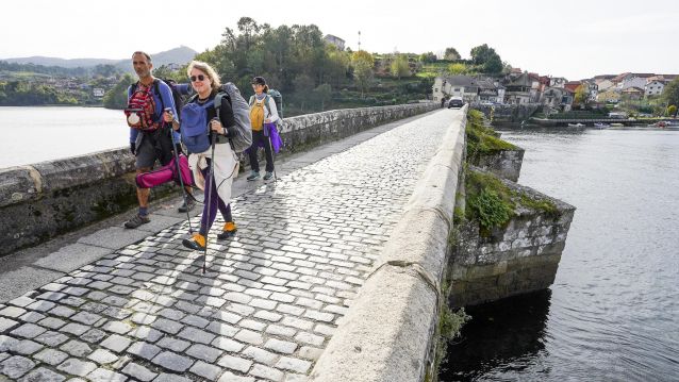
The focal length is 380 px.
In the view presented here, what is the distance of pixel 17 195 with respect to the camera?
3.89 metres

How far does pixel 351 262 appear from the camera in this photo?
13.0ft

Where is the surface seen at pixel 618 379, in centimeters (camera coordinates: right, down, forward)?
(493, 332, 676)

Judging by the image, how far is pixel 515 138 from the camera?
1919 inches

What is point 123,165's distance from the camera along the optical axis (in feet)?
17.1

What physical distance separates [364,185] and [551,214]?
4.48 meters

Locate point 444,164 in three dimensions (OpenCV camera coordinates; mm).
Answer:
(1863, -473, 6805)

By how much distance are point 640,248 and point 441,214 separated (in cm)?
1282

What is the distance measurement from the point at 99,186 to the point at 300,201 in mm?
2754

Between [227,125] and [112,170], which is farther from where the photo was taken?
[112,170]

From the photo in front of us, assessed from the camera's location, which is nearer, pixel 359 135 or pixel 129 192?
pixel 129 192

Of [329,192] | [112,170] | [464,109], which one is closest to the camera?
[112,170]

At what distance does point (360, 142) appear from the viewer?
1340 centimetres

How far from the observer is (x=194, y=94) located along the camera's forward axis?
185 inches

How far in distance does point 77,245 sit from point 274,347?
9.68 ft

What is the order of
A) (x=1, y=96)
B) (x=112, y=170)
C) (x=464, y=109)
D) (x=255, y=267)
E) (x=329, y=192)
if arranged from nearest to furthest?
(x=255, y=267)
(x=112, y=170)
(x=329, y=192)
(x=464, y=109)
(x=1, y=96)

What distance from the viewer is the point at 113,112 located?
251 ft

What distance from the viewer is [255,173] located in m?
7.50

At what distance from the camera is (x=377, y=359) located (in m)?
1.97

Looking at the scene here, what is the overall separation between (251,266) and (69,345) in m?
1.60

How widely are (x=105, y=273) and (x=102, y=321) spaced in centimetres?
89

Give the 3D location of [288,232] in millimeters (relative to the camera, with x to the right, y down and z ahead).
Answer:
(-636, 522, 4816)

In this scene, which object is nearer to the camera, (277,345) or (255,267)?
(277,345)
